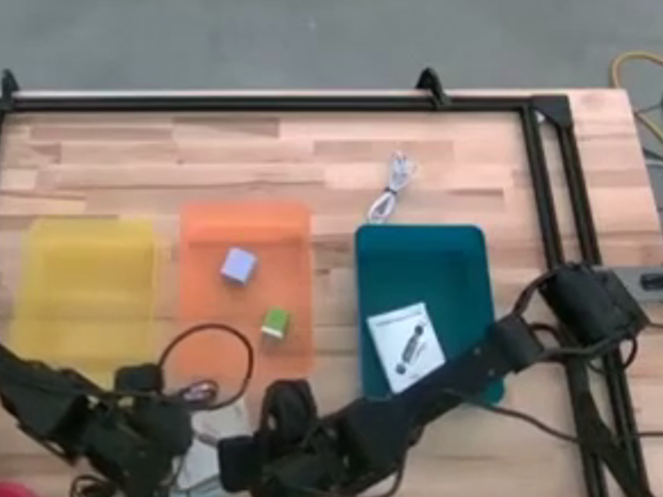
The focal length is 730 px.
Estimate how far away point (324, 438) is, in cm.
76.7
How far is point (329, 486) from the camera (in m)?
0.758
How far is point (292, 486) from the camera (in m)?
0.729
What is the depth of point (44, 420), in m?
0.752
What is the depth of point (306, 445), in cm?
82.5
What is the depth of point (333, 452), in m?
0.762
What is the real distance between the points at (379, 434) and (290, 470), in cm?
10.1
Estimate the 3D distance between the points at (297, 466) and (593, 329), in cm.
32.3
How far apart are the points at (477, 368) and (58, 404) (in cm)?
42.5
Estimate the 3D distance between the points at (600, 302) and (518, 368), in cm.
10.1
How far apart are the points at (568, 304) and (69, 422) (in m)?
0.517
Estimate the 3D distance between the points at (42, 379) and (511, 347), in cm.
46.3
